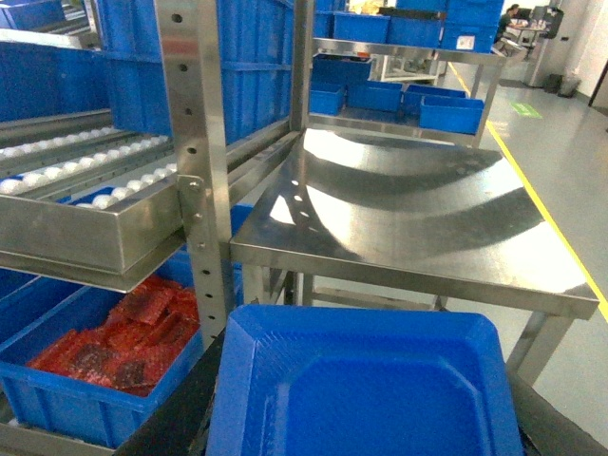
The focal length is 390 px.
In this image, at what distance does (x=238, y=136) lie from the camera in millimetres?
878

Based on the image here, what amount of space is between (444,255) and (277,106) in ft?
2.27

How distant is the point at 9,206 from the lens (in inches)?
16.52

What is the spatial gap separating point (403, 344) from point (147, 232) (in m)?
0.45

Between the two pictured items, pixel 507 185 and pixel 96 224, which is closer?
pixel 96 224

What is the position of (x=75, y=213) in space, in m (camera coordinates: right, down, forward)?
(-0.253, -0.026, 0.408)

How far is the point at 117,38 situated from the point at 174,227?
0.56 metres

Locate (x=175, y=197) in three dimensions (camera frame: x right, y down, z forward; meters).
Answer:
(-0.183, -0.053, 0.510)

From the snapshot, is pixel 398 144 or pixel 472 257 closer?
pixel 472 257

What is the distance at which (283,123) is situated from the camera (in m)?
1.07

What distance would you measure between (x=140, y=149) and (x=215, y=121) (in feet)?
1.30

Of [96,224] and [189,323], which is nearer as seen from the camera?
[96,224]

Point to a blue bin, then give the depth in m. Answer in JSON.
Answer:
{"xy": [57, 398], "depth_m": 0.697}

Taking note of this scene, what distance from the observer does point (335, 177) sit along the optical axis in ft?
2.80

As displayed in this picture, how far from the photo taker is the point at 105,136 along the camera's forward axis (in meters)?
0.89

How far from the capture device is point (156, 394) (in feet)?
2.18

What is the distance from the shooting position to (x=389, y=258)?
0.59m

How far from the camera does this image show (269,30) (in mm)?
932
